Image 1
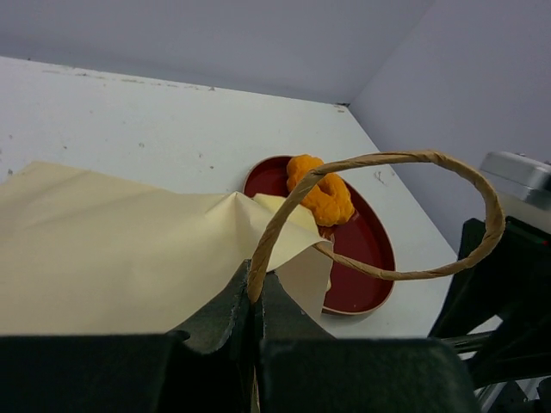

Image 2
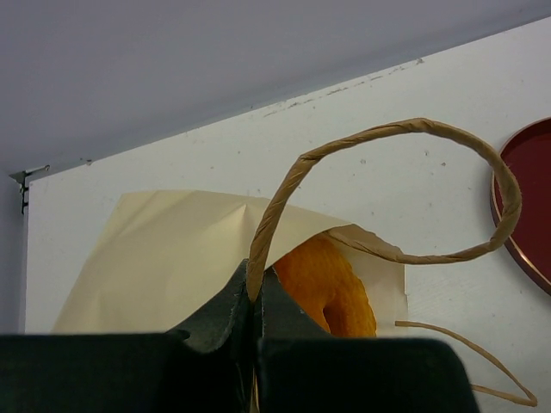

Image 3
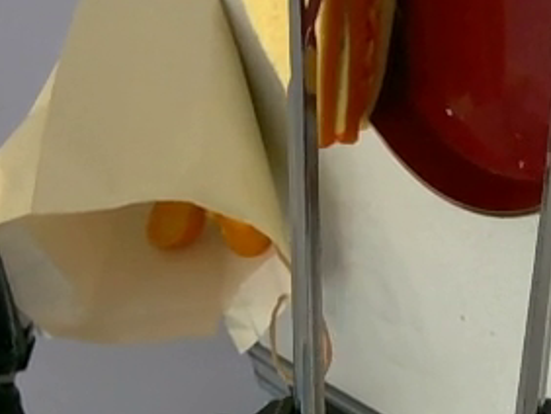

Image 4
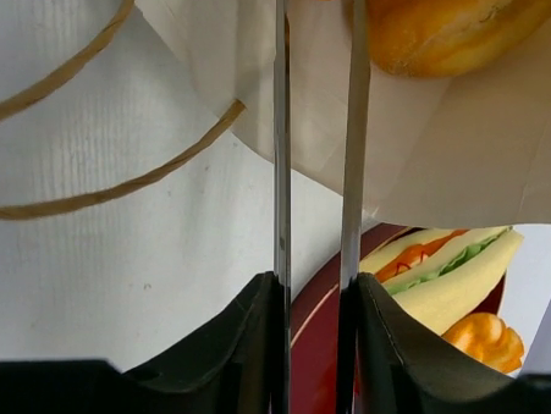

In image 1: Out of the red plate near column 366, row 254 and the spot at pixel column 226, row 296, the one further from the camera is the red plate near column 366, row 254.
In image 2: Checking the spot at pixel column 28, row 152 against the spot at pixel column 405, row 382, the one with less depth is the spot at pixel column 405, row 382.
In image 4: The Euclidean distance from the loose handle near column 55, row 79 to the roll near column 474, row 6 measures 19.3 cm.
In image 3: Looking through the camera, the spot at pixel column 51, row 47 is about 99.8 cm away.
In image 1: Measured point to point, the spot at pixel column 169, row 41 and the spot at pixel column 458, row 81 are 64.9 cm apart.
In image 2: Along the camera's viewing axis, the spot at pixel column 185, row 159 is 49.8 cm out.
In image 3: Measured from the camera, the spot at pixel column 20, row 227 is 66.0 cm away.
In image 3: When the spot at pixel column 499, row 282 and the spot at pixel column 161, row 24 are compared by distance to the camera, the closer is the spot at pixel column 499, row 282.
